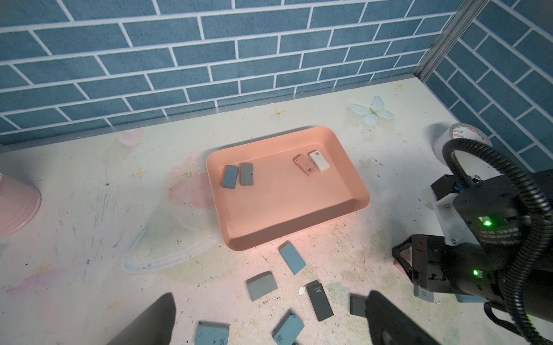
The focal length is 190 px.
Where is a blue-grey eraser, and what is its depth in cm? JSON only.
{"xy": [287, 333], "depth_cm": 28.3}
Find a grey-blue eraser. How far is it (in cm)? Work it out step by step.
Position in the image: (231, 170)
Edges: (227, 188), (232, 165)
Apparent span = √((232 − 227)² + (188 − 165)²) = 24 px
Physical span ≈ 4.5 cm
Distance from the camera = focal length × physical span ÷ apparent span = 190 × 4.5 ÷ 24 = 35.6 cm
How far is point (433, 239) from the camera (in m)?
0.252
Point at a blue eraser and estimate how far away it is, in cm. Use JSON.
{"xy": [296, 264], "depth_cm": 32.5}
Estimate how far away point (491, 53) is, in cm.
47.2
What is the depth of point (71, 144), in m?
0.408
